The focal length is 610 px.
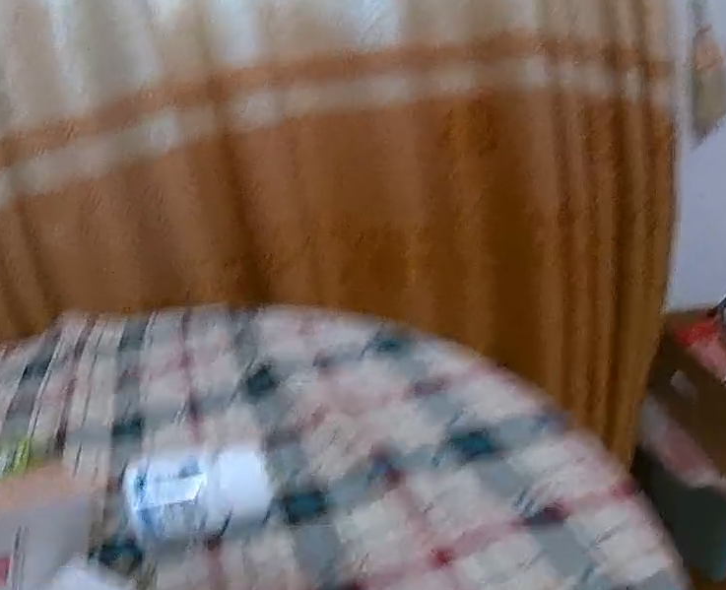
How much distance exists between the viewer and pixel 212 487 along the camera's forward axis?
0.220 m

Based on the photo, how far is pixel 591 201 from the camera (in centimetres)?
70.8

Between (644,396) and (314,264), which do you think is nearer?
(314,264)

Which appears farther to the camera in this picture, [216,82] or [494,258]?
[494,258]

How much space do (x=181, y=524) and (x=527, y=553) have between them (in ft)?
0.432

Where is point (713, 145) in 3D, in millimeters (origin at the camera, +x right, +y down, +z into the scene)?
(616, -297, 922)

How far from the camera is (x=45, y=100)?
0.524 metres

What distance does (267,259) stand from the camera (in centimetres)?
64.8

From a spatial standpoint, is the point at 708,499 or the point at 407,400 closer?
the point at 407,400

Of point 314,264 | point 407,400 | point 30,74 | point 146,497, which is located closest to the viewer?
point 146,497

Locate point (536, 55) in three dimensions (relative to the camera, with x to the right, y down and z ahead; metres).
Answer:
(0.200, -0.279, 0.636)

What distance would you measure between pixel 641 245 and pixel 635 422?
283mm

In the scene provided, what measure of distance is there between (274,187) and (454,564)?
49.1 cm

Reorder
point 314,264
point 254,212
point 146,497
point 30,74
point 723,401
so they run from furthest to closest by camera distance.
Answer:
1. point 723,401
2. point 314,264
3. point 254,212
4. point 30,74
5. point 146,497

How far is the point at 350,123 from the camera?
0.678 meters

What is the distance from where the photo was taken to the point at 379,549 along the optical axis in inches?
8.17

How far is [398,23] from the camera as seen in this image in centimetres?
64.0

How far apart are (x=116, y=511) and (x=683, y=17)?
103.6 cm

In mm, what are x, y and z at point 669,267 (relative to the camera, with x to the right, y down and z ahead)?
(431, -61, 781)

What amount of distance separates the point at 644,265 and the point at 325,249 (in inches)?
16.57

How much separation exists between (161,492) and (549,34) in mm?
638

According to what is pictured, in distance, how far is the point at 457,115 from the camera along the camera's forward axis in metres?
0.739

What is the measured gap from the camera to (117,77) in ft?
1.717
